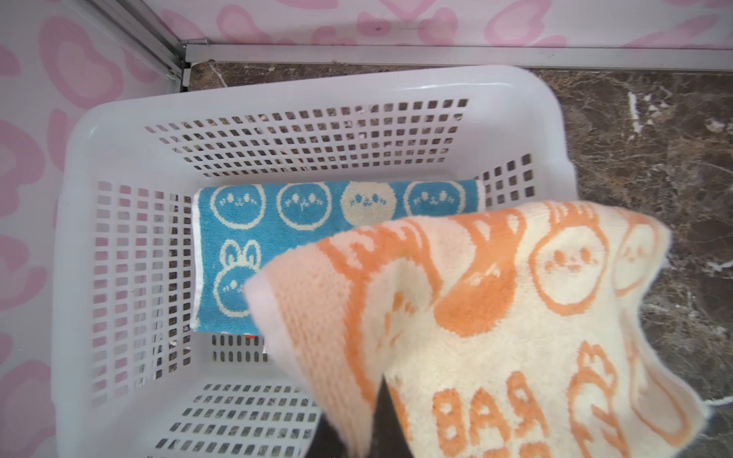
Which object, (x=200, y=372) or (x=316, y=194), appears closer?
(x=316, y=194)

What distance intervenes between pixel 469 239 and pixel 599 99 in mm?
280

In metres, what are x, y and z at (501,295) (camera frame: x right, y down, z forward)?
(0.066, 0.028, 0.117)

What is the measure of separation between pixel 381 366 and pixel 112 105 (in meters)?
0.252

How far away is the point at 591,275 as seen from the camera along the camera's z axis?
0.123 m

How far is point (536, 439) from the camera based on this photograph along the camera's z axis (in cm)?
11.7

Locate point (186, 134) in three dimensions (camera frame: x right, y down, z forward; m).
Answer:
(-0.140, -0.072, 0.212)

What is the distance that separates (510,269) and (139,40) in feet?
1.358

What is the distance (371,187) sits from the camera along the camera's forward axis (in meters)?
0.232

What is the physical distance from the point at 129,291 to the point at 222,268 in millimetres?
75

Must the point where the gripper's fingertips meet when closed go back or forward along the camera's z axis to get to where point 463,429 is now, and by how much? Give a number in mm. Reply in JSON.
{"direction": "forward", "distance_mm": 20}

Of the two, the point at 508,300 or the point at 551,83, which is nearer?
the point at 508,300

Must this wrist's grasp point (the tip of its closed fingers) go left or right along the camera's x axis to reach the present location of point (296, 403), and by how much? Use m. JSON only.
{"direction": "left", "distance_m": 0.053}

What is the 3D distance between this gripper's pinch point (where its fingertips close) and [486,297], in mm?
66

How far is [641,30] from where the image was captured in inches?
10.11

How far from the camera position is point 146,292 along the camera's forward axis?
233 millimetres

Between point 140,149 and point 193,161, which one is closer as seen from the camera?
point 140,149

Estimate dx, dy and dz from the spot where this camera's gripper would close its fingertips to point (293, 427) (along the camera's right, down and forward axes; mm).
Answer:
(-50, 100, 114)

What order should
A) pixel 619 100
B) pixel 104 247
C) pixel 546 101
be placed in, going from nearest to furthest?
pixel 546 101
pixel 104 247
pixel 619 100

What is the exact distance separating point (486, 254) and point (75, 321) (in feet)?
0.919

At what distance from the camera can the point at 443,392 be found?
11.4 centimetres

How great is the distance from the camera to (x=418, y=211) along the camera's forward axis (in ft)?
0.731

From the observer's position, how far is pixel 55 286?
0.613 ft

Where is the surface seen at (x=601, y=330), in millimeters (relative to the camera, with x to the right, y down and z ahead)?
(122, 47, 127)

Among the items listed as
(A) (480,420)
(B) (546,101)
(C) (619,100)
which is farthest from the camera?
(C) (619,100)

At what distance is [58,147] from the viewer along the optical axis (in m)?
0.241

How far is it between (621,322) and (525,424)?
2.79 inches
